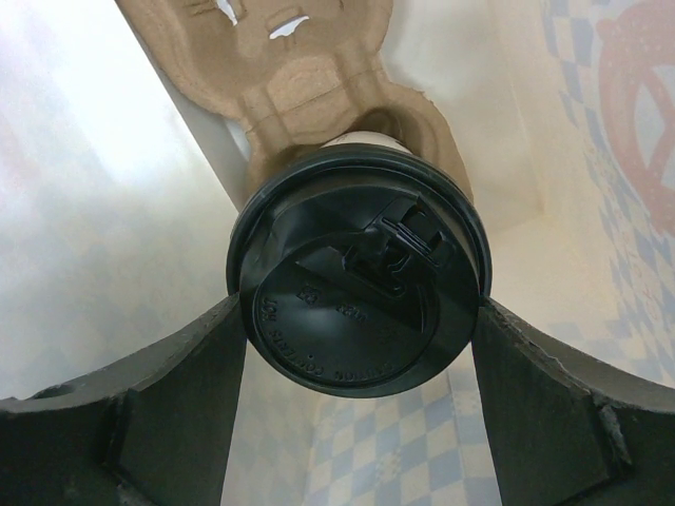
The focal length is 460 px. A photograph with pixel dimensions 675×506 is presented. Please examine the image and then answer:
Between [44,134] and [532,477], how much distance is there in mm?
235

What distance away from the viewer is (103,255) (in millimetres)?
237

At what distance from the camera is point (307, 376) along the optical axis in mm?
150

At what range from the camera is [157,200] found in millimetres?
245

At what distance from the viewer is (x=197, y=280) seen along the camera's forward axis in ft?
0.86

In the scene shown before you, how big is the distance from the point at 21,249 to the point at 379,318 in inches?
7.02

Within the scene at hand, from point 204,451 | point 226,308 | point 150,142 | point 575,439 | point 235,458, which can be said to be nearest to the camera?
point 575,439

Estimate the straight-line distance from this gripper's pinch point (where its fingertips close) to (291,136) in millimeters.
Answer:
122

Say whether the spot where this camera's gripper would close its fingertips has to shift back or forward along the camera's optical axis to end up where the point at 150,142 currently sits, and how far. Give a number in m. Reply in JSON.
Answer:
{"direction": "forward", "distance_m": 0.088}

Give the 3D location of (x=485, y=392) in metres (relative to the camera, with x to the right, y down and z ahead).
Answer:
(0.042, 0.039, 0.126)

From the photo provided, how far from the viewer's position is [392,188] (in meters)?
0.13

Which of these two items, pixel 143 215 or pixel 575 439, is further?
pixel 143 215

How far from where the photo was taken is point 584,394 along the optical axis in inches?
2.75

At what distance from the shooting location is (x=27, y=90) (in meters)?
0.21

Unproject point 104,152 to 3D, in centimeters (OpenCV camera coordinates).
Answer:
(-11.3, -4.9, 22.8)

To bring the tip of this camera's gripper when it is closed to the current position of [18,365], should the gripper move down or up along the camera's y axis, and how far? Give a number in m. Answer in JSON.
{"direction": "down", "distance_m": 0.037}

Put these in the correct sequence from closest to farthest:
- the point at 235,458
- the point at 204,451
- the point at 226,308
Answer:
the point at 204,451 < the point at 226,308 < the point at 235,458

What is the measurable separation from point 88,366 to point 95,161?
0.10 m

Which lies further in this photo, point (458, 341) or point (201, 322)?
point (458, 341)

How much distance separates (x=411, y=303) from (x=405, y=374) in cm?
2.7

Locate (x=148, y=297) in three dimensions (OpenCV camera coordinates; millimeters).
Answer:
(-102, 24, 252)

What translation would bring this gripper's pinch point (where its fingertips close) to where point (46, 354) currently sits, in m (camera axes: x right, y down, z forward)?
(-0.151, 0.033, 0.083)

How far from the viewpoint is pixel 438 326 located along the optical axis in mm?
141

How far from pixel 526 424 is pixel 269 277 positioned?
78mm

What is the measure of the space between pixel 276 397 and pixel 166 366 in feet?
0.74

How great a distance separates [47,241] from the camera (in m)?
0.22

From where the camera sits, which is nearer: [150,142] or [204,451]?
[204,451]
